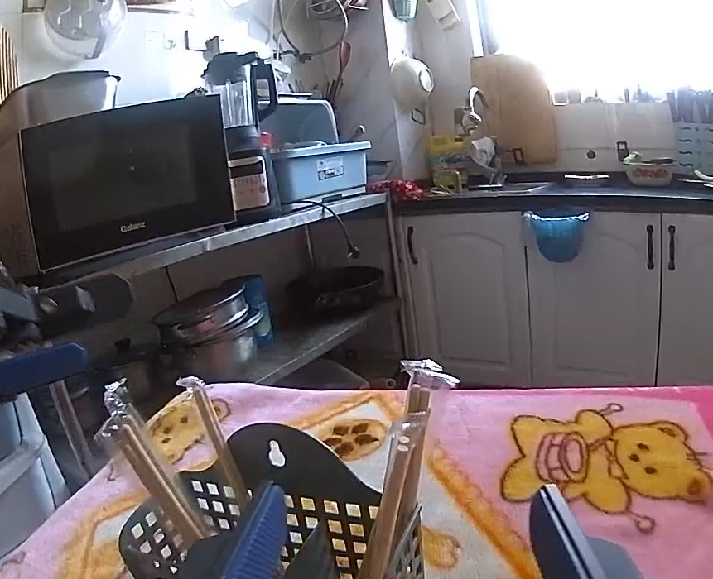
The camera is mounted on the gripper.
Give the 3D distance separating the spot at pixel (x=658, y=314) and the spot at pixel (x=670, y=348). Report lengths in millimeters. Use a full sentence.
The distance separating the spot at pixel (x=658, y=314) and the spot at pixel (x=670, y=348) is roughly 115 mm.
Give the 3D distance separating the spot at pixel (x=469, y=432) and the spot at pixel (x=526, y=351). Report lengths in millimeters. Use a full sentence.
The distance separating the spot at pixel (x=469, y=432) and the spot at pixel (x=526, y=351) is roughly 1119 mm.
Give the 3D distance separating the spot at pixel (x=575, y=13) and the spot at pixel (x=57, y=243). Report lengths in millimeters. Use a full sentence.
The distance separating the spot at pixel (x=575, y=13) and the spot at pixel (x=57, y=243) is roughly 2018 mm.
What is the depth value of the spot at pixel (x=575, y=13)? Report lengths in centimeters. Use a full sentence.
From the lens, the spot at pixel (x=575, y=13) is about 176.0 cm away.
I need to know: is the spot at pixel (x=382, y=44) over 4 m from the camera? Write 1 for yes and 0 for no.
0
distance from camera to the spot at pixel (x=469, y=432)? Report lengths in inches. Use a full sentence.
The estimated depth of the spot at pixel (x=469, y=432) from the camera is 21.2 in.
